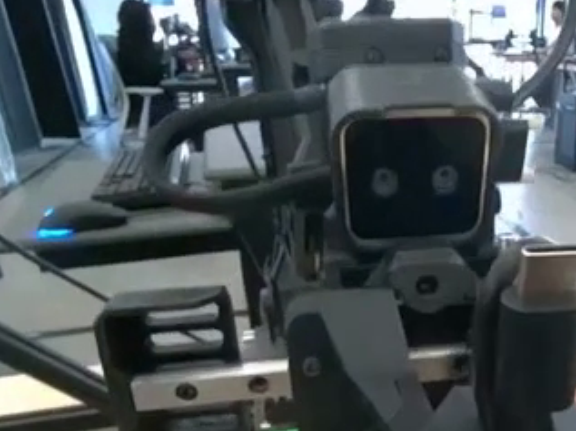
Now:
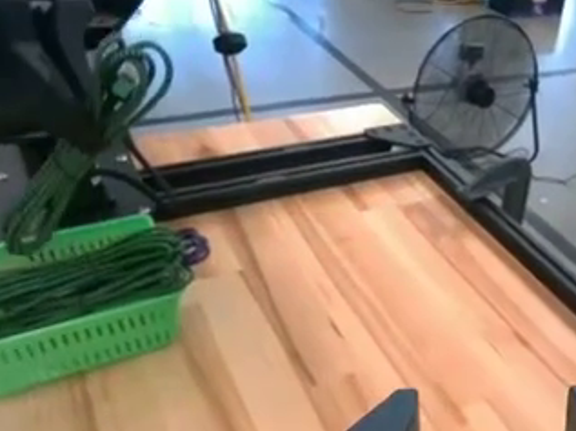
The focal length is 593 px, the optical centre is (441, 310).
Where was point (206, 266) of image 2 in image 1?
out of view
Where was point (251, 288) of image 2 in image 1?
out of view
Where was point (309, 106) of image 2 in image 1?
hidden
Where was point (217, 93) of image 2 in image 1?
hidden
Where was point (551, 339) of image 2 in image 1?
out of view
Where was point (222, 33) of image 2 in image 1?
hidden
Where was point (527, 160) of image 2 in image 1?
out of view
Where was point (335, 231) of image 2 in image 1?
out of view
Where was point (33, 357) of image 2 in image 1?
out of view
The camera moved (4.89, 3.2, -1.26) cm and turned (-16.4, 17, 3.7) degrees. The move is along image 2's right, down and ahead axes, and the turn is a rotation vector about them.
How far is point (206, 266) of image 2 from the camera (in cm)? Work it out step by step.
Match in image 1: out of view, so can't triangulate
Depth by eye ≈ 53.1 cm
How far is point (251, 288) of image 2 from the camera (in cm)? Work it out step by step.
Match in image 1: out of view, so can't triangulate
Depth by eye ≈ 51.7 cm
